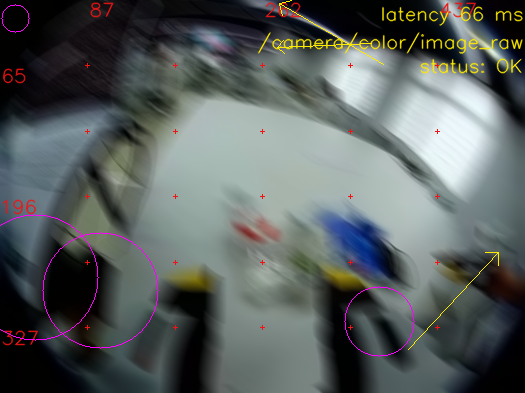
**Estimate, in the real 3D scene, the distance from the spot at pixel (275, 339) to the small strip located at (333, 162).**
approx. 59.9 cm

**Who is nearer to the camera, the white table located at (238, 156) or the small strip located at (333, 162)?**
the white table

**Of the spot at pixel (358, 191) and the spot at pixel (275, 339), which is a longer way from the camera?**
the spot at pixel (358, 191)

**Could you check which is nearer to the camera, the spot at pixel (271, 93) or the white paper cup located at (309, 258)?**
the white paper cup located at (309, 258)

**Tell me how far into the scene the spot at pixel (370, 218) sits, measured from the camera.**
approx. 43.1 cm

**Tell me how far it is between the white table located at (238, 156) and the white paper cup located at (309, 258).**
approx. 32.6 cm

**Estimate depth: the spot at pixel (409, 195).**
approx. 73.9 cm

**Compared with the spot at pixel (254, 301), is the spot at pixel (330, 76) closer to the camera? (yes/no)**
no

